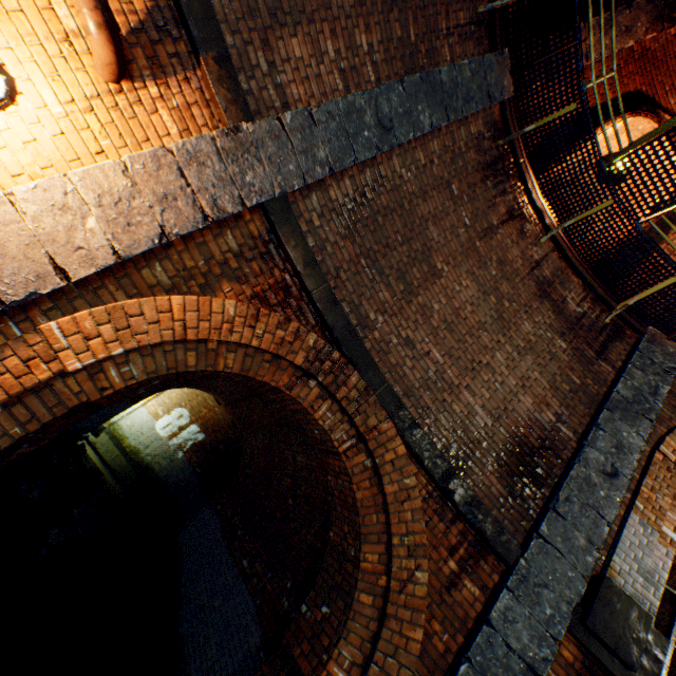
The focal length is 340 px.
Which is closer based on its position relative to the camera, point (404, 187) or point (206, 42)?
point (206, 42)

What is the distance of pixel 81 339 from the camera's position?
2.59 metres

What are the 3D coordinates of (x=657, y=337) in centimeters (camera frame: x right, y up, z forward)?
(562, 1, 595)

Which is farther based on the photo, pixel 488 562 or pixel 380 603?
pixel 488 562

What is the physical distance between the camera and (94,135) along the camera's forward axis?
2611mm

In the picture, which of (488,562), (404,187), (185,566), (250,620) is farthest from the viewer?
(185,566)

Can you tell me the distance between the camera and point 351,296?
4.12 meters

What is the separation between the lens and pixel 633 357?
5602 mm

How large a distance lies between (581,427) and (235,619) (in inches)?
251

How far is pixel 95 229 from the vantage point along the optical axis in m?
2.55

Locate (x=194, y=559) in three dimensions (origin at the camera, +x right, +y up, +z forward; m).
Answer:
(-3.80, -5.88, 8.98)

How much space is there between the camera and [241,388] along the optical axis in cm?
914

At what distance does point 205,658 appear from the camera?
5324 mm

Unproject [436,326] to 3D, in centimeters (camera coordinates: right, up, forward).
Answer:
(138, 15, 472)

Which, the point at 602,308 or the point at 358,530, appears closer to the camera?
the point at 358,530

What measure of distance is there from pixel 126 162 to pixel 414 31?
4.13m

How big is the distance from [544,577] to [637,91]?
9.44 m

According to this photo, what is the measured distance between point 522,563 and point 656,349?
15.2 ft

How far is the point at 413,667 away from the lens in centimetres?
313

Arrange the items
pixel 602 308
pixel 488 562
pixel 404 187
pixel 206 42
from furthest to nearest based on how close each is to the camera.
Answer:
pixel 602 308
pixel 404 187
pixel 488 562
pixel 206 42

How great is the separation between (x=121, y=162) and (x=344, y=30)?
9.67 ft

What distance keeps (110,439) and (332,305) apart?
15.9m

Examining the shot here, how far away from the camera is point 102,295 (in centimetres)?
277
